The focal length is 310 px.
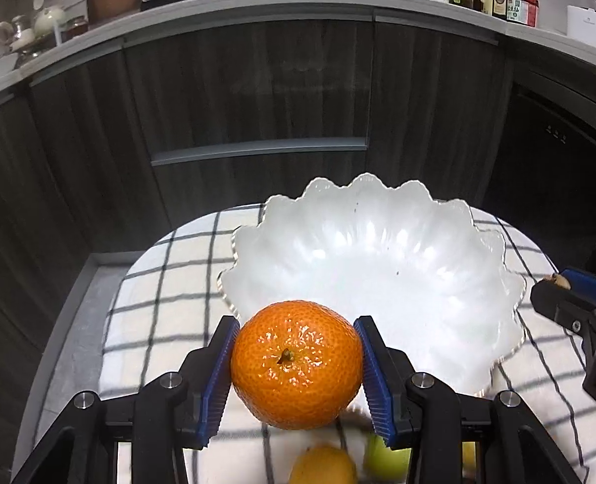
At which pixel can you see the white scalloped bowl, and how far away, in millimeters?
(379, 265), 343 millimeters

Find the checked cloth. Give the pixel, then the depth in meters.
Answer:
[181, 276], 0.349 meters

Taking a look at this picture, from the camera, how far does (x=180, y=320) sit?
299 mm

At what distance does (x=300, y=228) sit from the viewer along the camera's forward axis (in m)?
0.352

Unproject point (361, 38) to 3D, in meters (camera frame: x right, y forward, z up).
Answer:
(0.146, 0.579, 0.471)

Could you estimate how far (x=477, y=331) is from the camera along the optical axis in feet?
0.821

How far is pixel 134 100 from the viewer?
2.091ft

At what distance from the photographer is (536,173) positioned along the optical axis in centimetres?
57.6

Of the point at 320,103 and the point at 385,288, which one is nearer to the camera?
the point at 385,288

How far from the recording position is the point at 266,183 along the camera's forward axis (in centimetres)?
82.7

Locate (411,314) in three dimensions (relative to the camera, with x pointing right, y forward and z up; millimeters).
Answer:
(116, 291, -74)

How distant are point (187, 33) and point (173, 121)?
236mm

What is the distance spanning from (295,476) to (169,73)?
78.4 cm

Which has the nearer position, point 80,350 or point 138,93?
point 138,93

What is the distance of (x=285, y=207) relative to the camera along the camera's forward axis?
1.124ft

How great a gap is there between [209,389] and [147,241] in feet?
3.305

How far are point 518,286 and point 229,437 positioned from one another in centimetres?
29.1

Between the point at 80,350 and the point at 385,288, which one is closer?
the point at 385,288

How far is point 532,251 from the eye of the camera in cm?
35.4

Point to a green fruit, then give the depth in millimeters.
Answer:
[386,456], 163 millimeters
